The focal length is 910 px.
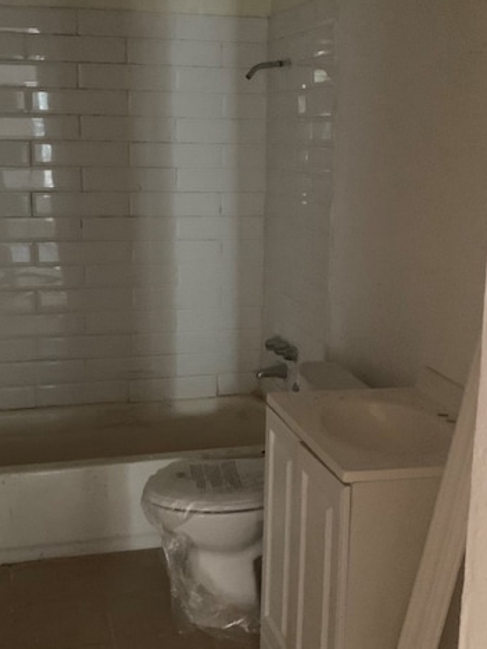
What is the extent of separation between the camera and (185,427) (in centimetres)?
352

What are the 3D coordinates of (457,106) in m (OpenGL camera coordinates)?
(0.48, 0.49, -2.03)

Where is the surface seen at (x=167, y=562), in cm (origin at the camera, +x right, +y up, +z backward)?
(-21, -67, -255)

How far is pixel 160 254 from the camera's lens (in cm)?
353

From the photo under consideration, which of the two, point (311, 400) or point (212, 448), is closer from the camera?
point (311, 400)

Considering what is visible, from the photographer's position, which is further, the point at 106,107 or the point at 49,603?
the point at 106,107

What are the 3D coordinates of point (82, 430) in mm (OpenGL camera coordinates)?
(-611, -403, -3445)

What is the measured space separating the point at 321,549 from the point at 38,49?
87.2 inches

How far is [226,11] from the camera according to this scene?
3380mm

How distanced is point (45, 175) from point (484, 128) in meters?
1.90

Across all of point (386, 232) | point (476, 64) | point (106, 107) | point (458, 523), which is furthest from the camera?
point (106, 107)

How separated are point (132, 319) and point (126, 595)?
3.94 feet

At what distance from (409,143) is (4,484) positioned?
1.58 metres

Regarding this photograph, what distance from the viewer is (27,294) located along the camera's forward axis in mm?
3429

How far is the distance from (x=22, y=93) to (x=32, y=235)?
1.69 feet

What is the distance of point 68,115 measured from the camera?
3.34 metres

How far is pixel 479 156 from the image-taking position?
6.38 feet

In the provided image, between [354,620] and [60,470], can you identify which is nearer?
[354,620]

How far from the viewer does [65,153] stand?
11.0 feet

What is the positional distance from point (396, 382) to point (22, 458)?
1.53m

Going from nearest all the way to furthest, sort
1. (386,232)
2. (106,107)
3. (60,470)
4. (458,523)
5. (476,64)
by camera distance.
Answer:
(458,523) < (476,64) < (386,232) < (60,470) < (106,107)

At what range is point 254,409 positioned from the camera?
141 inches

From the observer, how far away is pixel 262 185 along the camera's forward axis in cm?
355
